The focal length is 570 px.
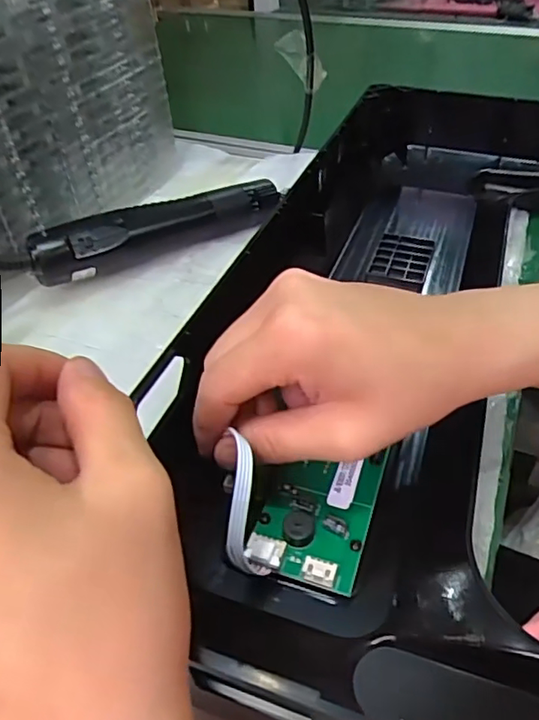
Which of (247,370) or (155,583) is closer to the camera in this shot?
(155,583)

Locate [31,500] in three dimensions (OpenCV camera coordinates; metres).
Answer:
(-0.055, 0.033, 0.132)

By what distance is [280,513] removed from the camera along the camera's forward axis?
0.24 meters

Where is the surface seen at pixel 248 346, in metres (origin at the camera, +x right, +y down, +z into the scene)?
(-0.008, -0.005, 0.209)

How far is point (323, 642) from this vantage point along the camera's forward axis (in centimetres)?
21.4

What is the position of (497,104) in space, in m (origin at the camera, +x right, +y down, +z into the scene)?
(0.189, -0.212, 0.470)

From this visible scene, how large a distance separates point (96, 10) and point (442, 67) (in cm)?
78.2

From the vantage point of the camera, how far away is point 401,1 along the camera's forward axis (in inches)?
44.15

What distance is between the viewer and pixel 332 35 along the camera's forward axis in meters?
1.07

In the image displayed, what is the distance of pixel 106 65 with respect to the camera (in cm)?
45.4

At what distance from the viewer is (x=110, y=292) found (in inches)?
15.56

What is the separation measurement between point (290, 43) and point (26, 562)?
0.50 metres

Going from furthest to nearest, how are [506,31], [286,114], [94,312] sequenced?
[286,114], [506,31], [94,312]

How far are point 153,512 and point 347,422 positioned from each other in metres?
0.09

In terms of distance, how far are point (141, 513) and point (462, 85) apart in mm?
1122

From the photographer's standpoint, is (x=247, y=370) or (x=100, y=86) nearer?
(x=247, y=370)

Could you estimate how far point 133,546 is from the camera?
0.13m

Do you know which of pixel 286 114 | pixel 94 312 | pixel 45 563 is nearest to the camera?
pixel 45 563

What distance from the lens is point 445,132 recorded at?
49.5 centimetres

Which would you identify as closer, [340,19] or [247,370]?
[247,370]

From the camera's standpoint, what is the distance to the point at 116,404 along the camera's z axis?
0.17m

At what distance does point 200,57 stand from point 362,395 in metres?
1.41

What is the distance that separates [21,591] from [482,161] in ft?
1.64
